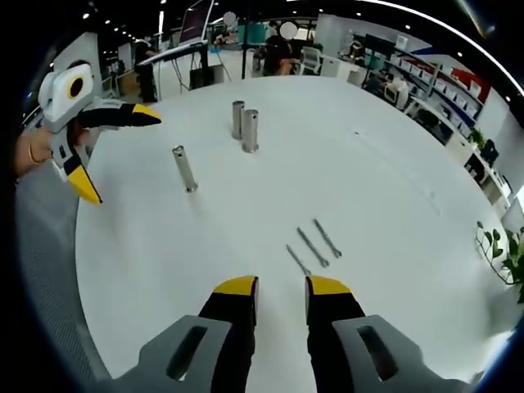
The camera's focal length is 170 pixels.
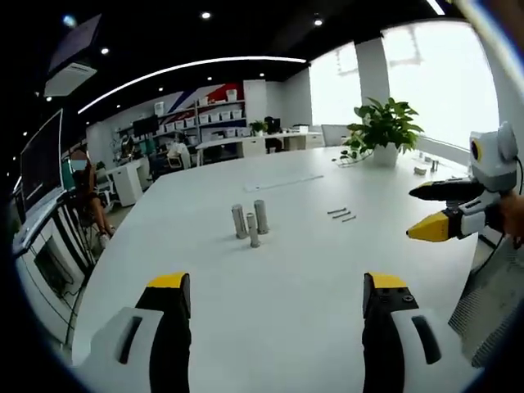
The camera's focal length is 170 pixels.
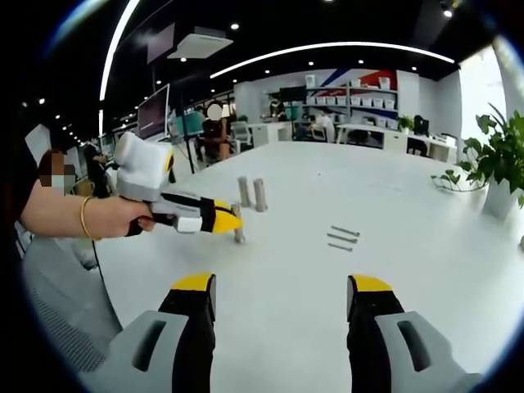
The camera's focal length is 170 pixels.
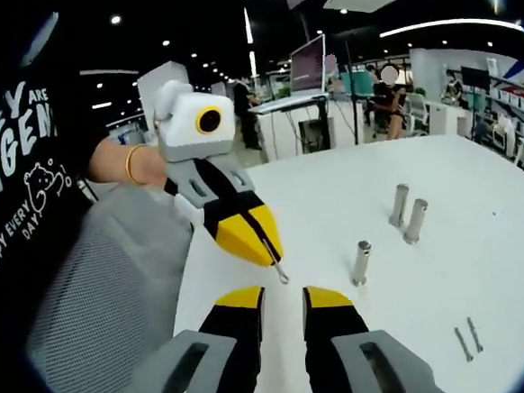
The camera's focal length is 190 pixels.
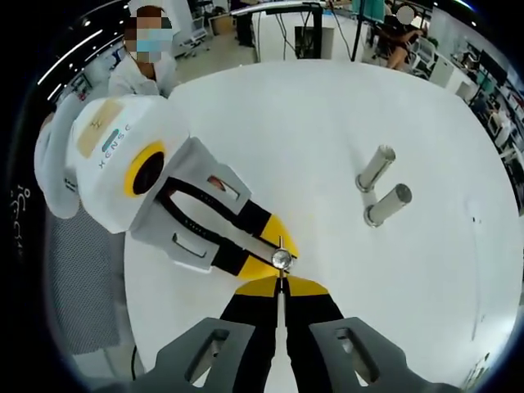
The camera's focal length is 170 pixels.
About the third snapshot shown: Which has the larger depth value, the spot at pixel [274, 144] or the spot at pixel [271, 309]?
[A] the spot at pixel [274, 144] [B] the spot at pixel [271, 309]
[A] the spot at pixel [274, 144]
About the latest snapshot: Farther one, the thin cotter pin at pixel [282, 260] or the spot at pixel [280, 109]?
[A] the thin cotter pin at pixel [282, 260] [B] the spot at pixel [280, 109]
[B] the spot at pixel [280, 109]
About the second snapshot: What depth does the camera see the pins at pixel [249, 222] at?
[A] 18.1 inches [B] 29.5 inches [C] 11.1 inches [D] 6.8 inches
[C] 11.1 inches
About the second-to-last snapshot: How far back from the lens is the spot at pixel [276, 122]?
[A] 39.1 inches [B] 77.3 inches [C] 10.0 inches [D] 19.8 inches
[B] 77.3 inches
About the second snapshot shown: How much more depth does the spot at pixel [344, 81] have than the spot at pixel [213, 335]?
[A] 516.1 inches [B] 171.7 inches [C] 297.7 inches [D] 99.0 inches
[D] 99.0 inches
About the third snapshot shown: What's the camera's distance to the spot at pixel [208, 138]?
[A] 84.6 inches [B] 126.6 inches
[A] 84.6 inches
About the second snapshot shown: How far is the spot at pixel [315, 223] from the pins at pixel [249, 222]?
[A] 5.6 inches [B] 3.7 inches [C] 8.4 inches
[A] 5.6 inches
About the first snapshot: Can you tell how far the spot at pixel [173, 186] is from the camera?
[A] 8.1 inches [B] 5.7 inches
[A] 8.1 inches
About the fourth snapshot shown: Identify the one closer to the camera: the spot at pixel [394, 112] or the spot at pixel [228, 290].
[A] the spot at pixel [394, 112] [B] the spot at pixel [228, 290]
[B] the spot at pixel [228, 290]
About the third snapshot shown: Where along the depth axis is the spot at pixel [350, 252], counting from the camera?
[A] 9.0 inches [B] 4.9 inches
[A] 9.0 inches
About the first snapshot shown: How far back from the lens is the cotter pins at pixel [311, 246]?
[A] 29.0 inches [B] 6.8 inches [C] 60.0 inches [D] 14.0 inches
[B] 6.8 inches
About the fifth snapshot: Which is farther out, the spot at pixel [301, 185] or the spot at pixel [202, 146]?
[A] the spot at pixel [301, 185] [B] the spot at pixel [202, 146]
[A] the spot at pixel [301, 185]
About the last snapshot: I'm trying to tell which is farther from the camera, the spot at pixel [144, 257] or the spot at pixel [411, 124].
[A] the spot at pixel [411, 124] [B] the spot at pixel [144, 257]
[A] the spot at pixel [411, 124]
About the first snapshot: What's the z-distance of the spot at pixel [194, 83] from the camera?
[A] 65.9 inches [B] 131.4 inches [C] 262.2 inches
[A] 65.9 inches
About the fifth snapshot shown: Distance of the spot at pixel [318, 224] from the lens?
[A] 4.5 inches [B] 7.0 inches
[B] 7.0 inches
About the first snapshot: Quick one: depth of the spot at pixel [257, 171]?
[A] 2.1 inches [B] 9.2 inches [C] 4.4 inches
[B] 9.2 inches
